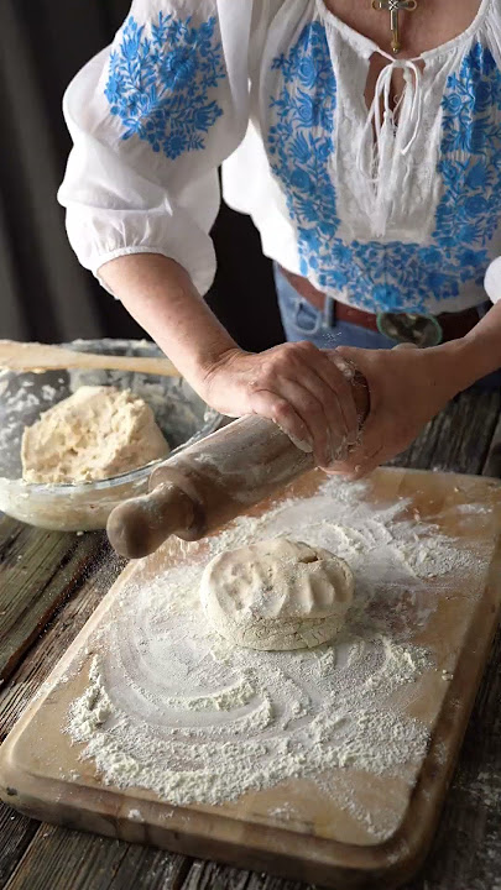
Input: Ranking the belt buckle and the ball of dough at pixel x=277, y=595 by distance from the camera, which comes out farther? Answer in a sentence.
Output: The more distant is the belt buckle.
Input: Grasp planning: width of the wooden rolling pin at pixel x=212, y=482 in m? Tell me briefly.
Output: 0.07m wide.
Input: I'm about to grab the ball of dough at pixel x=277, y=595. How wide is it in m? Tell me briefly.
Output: Something like 0.13m.
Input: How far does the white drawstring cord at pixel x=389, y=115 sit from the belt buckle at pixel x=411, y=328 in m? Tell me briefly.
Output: Approximately 0.27m.
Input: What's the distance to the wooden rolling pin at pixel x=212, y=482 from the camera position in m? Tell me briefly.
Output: 1.25m or so.
